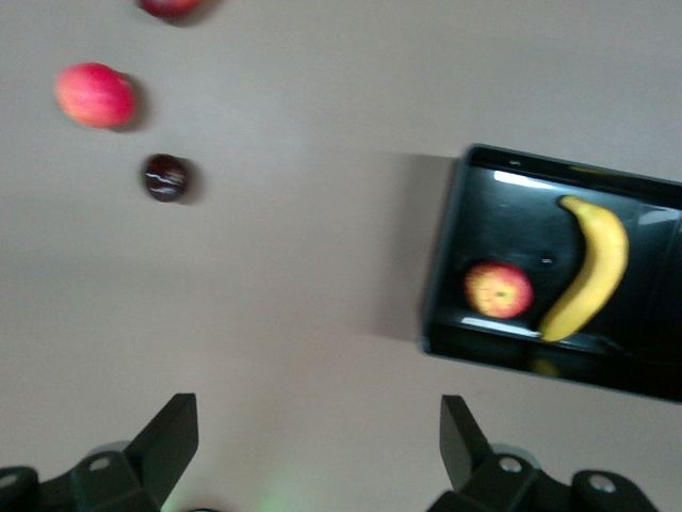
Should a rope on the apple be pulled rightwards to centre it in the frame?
no
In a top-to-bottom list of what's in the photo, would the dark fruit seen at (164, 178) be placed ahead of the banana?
yes
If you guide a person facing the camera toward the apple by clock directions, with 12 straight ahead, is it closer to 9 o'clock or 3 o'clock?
9 o'clock
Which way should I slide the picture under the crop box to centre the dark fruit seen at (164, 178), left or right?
right
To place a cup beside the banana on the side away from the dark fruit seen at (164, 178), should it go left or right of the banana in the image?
right
